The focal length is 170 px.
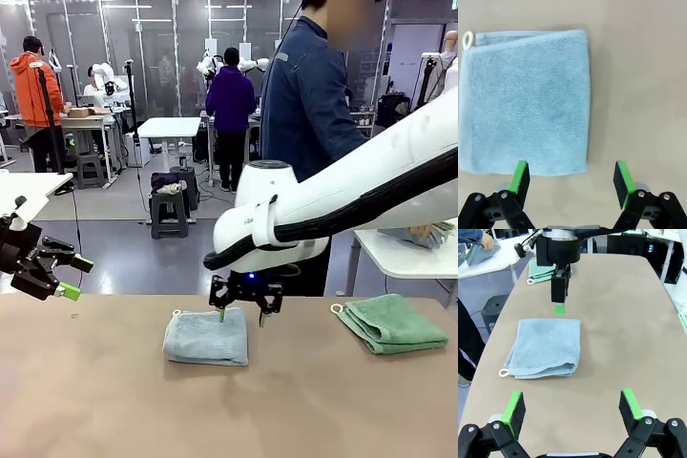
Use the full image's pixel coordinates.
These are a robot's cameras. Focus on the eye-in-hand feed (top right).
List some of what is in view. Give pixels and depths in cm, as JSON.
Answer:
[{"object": "pale grey-blue towel", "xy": [524, 100], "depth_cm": 21.2}]

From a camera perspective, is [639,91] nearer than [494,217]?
No

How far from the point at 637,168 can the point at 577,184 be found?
92mm

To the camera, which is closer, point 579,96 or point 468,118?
point 579,96

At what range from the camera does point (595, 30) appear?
0.616ft

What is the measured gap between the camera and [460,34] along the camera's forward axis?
0.668 feet

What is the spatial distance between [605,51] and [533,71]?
90 millimetres

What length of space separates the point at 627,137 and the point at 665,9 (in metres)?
0.18

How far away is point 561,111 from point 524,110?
4.8 centimetres

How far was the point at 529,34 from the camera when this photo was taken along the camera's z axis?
196 mm

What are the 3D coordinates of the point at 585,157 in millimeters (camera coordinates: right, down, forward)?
(19, 58, 229)

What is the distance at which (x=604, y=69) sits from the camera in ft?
0.65

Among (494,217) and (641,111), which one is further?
(641,111)

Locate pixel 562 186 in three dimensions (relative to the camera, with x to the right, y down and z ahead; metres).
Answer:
(-0.015, 0.111, 0.251)

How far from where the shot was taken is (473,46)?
20.6 cm

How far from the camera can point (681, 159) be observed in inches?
8.53

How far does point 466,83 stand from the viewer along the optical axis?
214mm

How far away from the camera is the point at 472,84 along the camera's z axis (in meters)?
0.21
